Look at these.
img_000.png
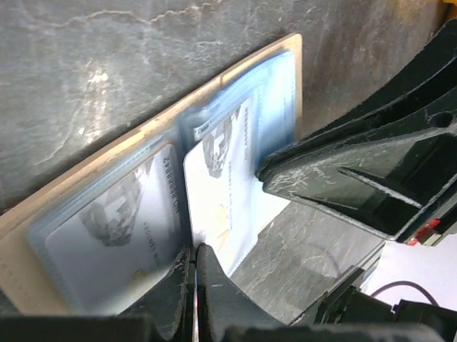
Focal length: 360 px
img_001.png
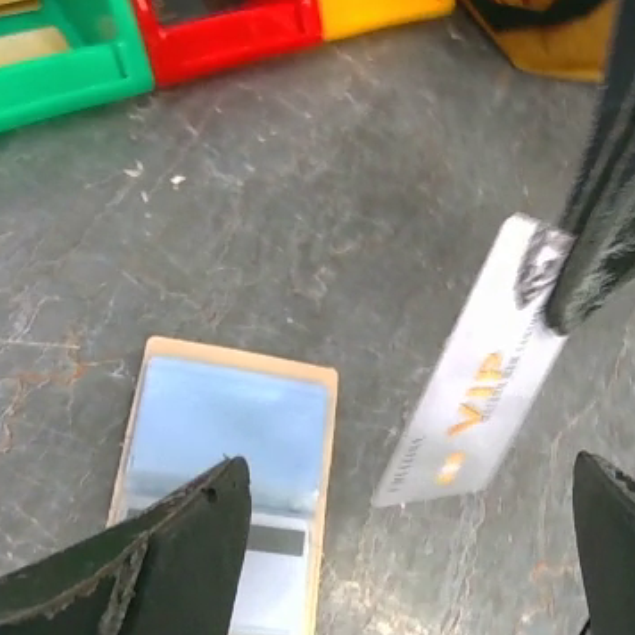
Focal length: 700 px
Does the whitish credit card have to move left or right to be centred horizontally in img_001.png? Left
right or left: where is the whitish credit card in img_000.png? Left
